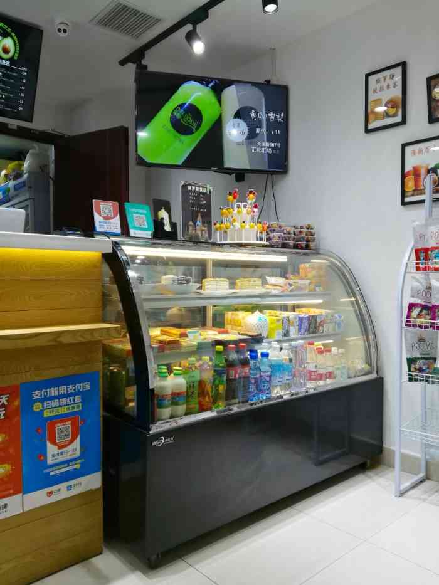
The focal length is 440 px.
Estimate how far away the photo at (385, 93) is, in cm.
243.7
